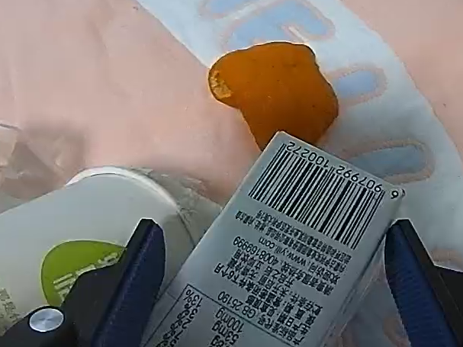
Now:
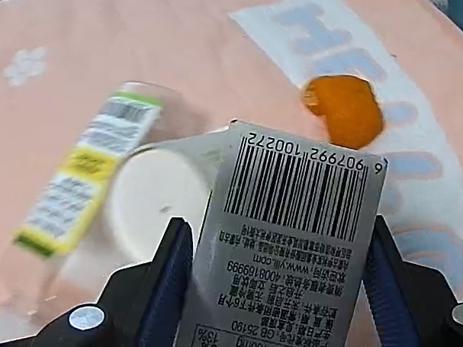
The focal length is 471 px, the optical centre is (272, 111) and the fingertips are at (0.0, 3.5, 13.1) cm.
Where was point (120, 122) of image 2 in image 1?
out of view
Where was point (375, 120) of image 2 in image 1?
[324, 102]
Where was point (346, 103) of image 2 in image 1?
[276, 86]
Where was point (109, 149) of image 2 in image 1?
out of view
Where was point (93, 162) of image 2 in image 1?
out of view
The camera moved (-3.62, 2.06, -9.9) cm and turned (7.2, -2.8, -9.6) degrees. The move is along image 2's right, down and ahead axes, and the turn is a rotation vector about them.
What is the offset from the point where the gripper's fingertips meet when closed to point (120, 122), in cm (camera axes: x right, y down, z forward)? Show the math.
Same point in image 1: out of view, so can't triangulate
Estimated depth ≈ 24.2 cm
Right of the camera ≈ -8.1 cm
Down from the camera ≈ 0.6 cm
From the fingertips = (right, down, depth) − fingertips = (-8.1, 0.6, 24.2) − (0.0, 3.5, 13.1) = (-8.1, -2.9, 11.1) cm
Between the fingers? no
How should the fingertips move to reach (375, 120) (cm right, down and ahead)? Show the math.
Same point in image 1: (324, 102)
Lens distortion: small
Corrected for the turn = (324, 102) rotated by (-7.2, 2.8, 9.6) degrees = (344, 172)
Disparity in y = 172 − 120 = 52 px
Pixels from centre = 172 − 111 = 61 px
Depth = (focal length × move down − pixels from centre × move ahead) ÷ disparity = (471 × 2.06 − 61 × (-9.9)) ÷ 52 = (970.26 − (-603.9)) ÷ 52 = 1574.16 ÷ 52 = 30.3 cm
Right of the camera = (x − centre x) × depth ÷ focal length = (375 − 272) × 30.3 ÷ 471 = 6.6 cm
Down from the camera = (y − centre y) × depth ÷ focal length = (120 − 111) × 30.3 ÷ 471 = 0.6 cm
From the fingertips = (right, down, depth) − fingertips = (6.6, 0.6, 30.3) − (0.0, 3.5, 13.1) = (6.6, -2.9, 17.2) cm
Between the fingers? no
